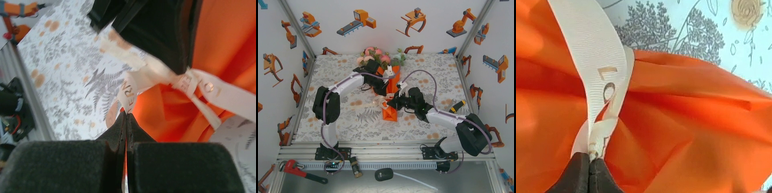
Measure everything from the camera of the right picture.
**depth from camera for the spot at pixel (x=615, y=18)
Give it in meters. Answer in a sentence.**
From the lens, the spot at pixel (x=615, y=18) is about 0.243 meters away.

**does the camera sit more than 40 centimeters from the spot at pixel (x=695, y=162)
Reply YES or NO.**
NO.

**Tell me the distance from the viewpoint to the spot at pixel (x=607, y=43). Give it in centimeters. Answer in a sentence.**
From where the picture was taken, the spot at pixel (x=607, y=43) is about 16.1 centimeters away.

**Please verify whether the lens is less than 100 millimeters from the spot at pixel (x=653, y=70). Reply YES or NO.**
NO.

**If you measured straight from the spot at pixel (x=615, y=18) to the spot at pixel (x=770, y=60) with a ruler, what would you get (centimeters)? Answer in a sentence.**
From the spot at pixel (x=615, y=18) to the spot at pixel (x=770, y=60) it is 13.6 centimeters.

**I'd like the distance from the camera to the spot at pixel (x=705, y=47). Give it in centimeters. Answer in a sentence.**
The spot at pixel (x=705, y=47) is at a depth of 27.5 centimeters.

